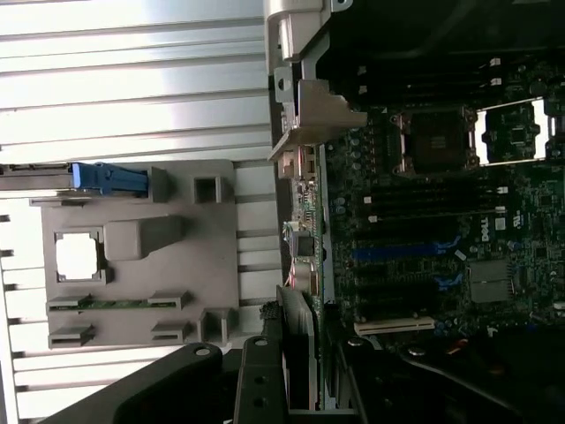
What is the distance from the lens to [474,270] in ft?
1.259

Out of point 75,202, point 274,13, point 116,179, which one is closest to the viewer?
point 274,13

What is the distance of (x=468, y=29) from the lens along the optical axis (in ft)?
1.047

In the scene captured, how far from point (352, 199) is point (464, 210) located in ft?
0.411

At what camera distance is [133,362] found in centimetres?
40.3

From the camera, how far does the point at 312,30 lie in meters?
0.228

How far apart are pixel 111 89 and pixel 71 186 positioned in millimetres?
200

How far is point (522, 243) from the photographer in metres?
0.387

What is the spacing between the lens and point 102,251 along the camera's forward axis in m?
0.385

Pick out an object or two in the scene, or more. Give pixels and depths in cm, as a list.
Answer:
- gpu (298, 323): 13.7 cm

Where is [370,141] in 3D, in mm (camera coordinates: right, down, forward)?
(96, -81, 377)

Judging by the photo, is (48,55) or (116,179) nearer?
(116,179)

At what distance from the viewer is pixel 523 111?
1.247 feet

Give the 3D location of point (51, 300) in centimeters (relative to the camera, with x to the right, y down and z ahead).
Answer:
(-24.8, 9.1, 37.1)

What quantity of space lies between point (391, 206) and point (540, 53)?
234mm

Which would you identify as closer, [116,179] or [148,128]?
[116,179]

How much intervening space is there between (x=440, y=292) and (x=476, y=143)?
0.168 m

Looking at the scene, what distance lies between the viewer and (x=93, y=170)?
242mm
